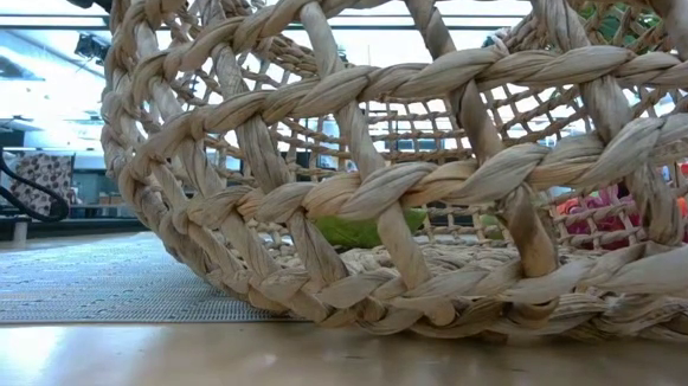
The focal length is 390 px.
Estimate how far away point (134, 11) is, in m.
0.355
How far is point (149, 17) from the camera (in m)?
0.427
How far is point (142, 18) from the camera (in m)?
0.428
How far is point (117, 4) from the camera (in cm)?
35.4
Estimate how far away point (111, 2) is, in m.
0.354
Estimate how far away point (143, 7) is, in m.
0.353
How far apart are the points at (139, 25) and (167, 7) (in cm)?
10.5
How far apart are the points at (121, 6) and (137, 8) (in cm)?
1.6
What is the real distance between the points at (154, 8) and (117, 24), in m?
0.079
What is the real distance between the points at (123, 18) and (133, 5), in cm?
2.7
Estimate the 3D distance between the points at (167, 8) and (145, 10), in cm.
2.1
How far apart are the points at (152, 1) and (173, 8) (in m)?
0.019
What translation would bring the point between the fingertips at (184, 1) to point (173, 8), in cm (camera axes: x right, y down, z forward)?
-1.2, 0.5, 0.4
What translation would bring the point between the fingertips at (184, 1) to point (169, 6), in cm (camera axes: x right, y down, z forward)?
-1.5, 0.3, 0.4
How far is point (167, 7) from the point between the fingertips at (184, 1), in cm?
1.8
